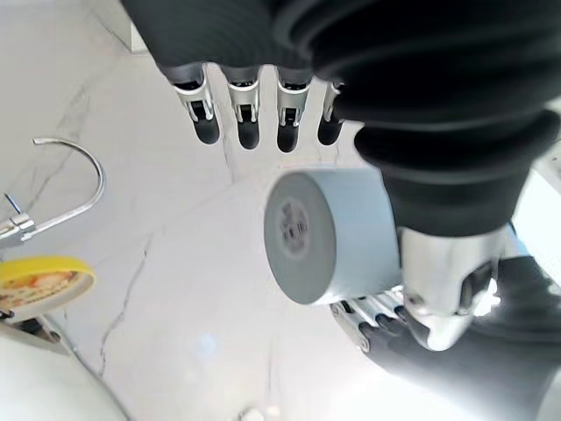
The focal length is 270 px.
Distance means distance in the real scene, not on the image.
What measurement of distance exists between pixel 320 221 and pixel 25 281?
44.2 centimetres

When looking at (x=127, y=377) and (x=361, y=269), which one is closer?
(x=361, y=269)

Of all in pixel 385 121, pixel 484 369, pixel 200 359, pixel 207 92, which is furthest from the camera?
pixel 200 359

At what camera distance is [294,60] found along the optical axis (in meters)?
0.07

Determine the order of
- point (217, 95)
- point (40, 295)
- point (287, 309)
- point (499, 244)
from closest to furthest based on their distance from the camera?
point (499, 244) → point (40, 295) → point (287, 309) → point (217, 95)

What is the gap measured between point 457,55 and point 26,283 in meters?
0.53

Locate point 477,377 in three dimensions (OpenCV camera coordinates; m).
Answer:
(0.100, 0.079, 0.144)

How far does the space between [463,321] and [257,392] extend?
76.4cm

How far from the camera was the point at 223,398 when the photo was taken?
28.04 inches

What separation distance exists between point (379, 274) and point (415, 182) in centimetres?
12.0

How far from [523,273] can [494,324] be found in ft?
0.10

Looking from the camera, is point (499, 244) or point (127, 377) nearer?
point (499, 244)

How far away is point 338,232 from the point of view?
0.15 m

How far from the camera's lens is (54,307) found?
479 millimetres

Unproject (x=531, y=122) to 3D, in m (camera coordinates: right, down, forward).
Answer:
(0.040, -0.017, 0.045)

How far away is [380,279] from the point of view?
0.565 feet

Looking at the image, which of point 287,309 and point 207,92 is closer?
point 207,92

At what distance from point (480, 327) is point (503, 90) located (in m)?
0.15

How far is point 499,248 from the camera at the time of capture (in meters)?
0.09

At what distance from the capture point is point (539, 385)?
12.9 cm

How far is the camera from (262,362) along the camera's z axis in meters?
0.79

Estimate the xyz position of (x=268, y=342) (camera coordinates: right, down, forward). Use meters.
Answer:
(-0.056, 0.344, 0.820)

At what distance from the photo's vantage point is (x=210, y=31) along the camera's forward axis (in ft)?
0.20
